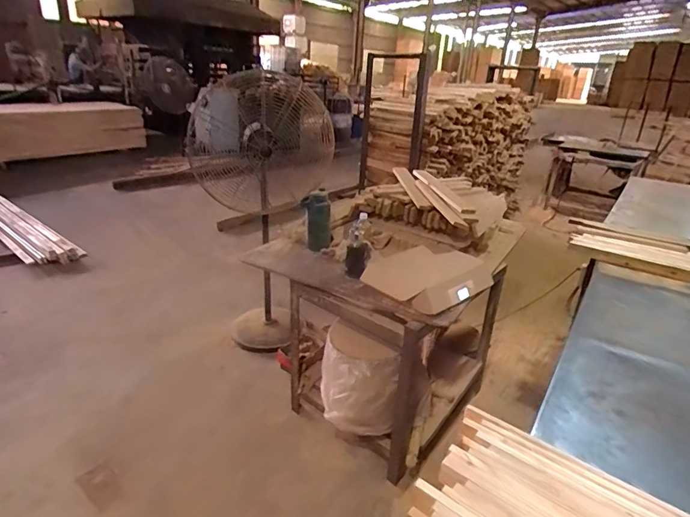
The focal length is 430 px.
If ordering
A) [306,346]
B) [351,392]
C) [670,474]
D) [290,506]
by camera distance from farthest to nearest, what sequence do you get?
[306,346] > [290,506] > [351,392] > [670,474]

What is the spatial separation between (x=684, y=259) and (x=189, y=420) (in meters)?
2.545

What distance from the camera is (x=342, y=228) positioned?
2123 millimetres

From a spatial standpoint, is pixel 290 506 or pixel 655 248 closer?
pixel 290 506

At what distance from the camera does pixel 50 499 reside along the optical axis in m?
1.675

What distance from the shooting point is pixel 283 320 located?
9.394 feet

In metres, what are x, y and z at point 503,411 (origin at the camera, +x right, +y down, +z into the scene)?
(0.850, 0.818, 2.310)

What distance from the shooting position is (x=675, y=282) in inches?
76.18

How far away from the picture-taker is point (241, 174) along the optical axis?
2.282 m

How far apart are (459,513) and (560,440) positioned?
398mm

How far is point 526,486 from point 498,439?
11.8 cm

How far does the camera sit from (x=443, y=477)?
0.820 m

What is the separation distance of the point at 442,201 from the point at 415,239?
214 mm

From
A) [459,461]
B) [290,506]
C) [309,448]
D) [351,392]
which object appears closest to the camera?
[459,461]

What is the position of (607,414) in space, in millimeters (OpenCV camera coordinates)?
(676, 401, 1111)

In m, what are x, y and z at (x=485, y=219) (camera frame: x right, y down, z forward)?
(0.659, -0.185, 2.030)

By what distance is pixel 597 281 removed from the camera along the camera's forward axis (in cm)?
184.6

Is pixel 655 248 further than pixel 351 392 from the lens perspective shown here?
Yes

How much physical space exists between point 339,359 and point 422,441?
0.515 meters

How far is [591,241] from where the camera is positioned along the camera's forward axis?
7.212 feet

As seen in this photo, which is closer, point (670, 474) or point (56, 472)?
point (670, 474)

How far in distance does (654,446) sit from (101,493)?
74.77 inches

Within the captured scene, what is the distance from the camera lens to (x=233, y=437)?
6.763 feet
